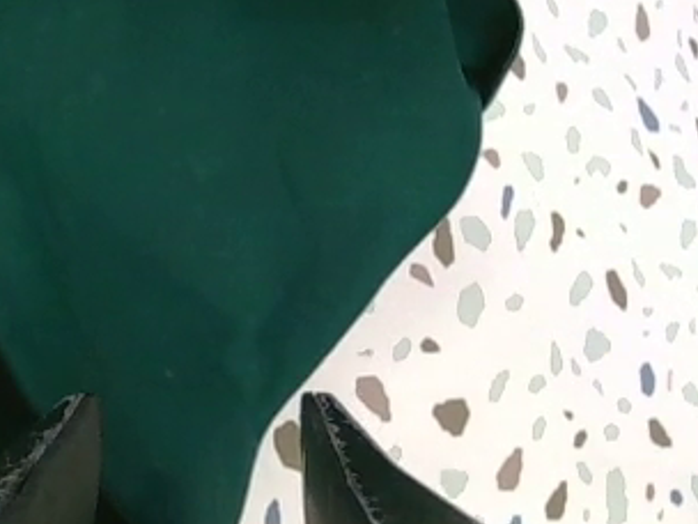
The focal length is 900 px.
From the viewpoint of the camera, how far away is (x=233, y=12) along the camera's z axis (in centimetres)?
23.0

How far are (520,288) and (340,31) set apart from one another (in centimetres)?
19.1

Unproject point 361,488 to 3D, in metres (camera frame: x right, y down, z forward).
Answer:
(0.001, 0.025, 0.099)

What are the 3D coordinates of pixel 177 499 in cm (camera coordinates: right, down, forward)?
(-3.9, 5.4, 19.9)

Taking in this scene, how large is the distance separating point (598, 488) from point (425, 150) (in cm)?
22.6

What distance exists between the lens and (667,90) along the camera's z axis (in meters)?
0.501

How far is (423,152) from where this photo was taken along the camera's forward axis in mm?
244

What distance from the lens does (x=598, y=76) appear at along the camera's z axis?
0.461m

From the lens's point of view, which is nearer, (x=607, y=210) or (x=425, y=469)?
(x=425, y=469)

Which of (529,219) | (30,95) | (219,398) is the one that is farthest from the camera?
(529,219)

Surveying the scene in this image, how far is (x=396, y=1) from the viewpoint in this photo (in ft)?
0.774

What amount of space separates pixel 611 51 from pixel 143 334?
342 mm

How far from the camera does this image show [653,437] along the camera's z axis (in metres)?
0.440

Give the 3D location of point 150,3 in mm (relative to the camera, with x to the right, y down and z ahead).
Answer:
(-50, -65, 222)

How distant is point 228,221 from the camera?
0.229 meters

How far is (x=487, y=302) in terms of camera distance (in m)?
0.381

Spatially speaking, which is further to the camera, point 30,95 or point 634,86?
point 634,86

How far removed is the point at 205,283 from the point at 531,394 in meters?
0.206

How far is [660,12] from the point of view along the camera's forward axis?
0.511m

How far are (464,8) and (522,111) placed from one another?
0.167 metres

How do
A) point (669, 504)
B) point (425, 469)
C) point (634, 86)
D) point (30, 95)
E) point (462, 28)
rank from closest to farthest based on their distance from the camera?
point (30, 95) → point (462, 28) → point (425, 469) → point (669, 504) → point (634, 86)

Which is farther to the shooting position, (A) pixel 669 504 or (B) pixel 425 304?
(A) pixel 669 504

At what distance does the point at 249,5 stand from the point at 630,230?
0.928 feet
